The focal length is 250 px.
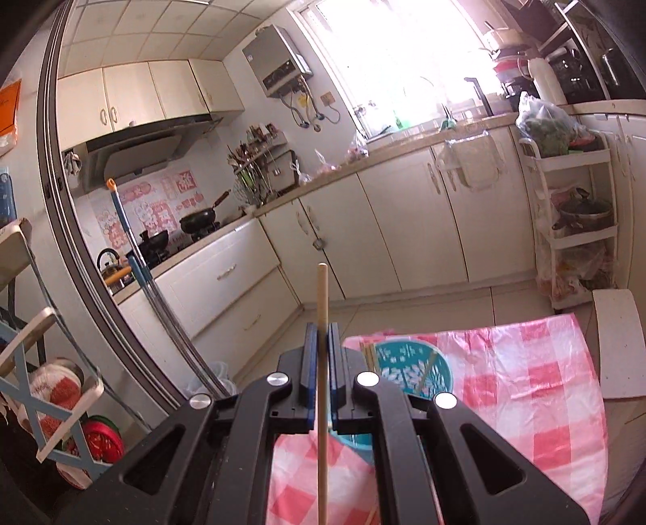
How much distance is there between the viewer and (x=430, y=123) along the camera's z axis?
4.120 feet

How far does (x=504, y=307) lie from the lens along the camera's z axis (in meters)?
0.897

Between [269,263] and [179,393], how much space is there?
1150mm

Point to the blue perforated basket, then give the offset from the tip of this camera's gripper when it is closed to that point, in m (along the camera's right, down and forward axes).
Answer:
(411, 365), offset (0.099, 0.072, 0.125)

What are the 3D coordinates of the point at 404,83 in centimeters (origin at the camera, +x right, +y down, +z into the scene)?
(52.7, -119.9, 120.1)

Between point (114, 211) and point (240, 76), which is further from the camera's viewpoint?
point (240, 76)

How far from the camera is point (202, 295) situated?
1134mm

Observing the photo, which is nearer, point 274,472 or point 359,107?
point 274,472

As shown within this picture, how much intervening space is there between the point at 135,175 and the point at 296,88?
4.360 ft

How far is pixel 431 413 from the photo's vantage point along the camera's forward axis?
0.209 feet

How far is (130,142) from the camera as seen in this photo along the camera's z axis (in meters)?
0.958

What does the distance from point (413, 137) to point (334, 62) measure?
80.3 centimetres

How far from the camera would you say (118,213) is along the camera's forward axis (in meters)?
0.466

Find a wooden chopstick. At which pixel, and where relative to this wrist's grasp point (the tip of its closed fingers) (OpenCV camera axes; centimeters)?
(323, 387), offset (-0.1, 2.0, -1.9)

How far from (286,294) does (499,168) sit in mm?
1423

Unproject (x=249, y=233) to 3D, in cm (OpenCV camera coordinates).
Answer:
(-43.9, -21.8, 143.1)

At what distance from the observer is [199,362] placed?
60.9 centimetres

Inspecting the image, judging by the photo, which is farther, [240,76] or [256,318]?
[240,76]

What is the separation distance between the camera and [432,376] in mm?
222
